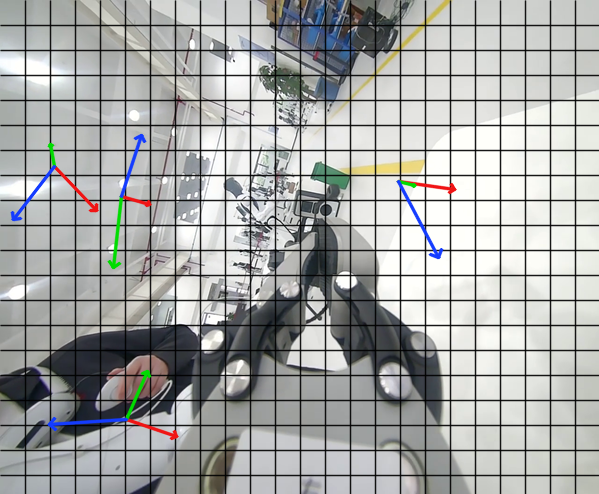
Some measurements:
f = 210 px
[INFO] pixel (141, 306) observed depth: 574 cm.
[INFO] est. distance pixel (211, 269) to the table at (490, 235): 815 cm.
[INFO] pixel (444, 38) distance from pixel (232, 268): 755 cm.
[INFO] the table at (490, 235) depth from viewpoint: 30 cm.
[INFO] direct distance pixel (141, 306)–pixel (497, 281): 773 cm.
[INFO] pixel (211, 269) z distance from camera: 729 cm.
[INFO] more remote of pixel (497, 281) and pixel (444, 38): Pixel (444, 38).
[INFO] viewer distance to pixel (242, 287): 707 cm.
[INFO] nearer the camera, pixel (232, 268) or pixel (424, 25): Pixel (424, 25).
